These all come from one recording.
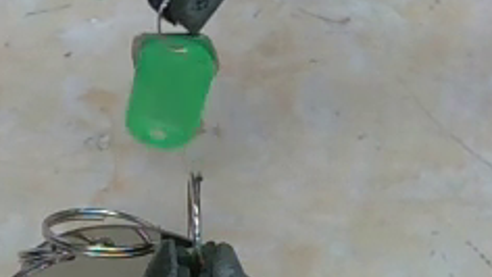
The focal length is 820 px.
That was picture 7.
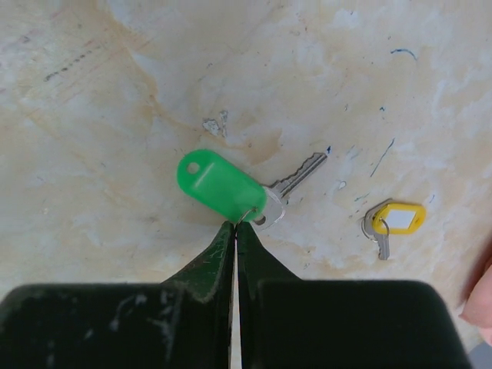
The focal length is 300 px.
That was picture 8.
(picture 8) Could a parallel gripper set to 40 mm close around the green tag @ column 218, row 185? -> Yep.
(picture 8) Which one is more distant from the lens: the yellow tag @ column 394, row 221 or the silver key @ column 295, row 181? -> The yellow tag.
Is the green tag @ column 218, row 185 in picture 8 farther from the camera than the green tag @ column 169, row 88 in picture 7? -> Nope.
